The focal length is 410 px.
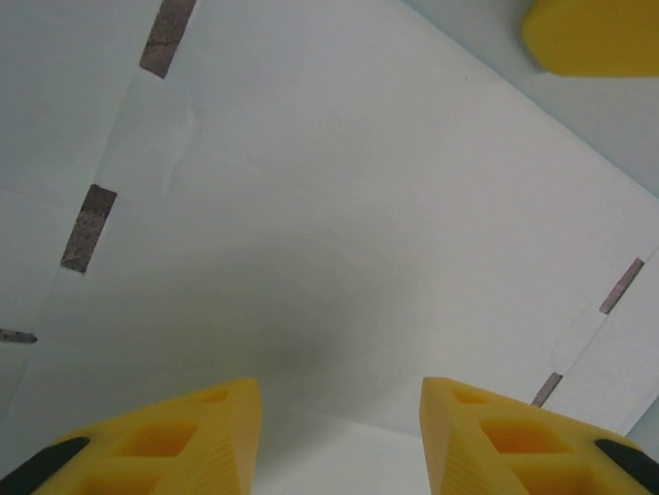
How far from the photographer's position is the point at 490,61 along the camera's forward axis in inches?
3.76

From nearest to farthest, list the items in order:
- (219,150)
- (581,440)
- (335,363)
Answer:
(581,440), (219,150), (335,363)

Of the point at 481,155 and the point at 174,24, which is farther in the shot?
the point at 481,155

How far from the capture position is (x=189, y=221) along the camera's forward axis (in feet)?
0.30

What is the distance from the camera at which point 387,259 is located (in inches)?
4.16

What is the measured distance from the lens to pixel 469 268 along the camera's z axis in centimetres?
11.2

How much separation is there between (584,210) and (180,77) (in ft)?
0.37

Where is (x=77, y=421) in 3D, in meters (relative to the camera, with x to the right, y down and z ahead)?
(-0.063, 0.042, 0.098)

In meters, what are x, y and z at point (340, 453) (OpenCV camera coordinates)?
(0.002, 0.062, 0.122)

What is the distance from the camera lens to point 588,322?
0.13m

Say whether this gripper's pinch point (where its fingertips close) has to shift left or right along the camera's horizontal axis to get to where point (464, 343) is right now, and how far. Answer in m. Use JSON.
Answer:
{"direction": "right", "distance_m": 0.038}

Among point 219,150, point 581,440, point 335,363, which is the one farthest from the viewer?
point 335,363

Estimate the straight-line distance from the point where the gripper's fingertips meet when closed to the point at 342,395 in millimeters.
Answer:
23

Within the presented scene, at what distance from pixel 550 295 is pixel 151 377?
0.376ft

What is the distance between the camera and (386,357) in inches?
4.52

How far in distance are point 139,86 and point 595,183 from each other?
0.12m

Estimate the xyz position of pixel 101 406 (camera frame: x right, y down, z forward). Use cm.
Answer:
(-5.7, 3.9, 9.8)

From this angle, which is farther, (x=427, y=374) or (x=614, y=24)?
(x=427, y=374)

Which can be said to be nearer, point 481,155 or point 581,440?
point 581,440

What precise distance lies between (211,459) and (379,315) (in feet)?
0.20

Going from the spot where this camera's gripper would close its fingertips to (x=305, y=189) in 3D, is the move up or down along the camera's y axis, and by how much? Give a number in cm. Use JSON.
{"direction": "up", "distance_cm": 4.9}

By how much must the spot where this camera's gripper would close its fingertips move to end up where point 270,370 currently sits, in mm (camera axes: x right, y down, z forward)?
(-18, -3, 14)

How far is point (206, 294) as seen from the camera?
9.6cm

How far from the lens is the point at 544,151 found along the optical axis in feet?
0.35

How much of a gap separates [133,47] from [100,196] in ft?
0.10

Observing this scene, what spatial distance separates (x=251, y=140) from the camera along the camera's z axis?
8.9 centimetres

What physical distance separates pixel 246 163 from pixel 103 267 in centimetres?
3.9
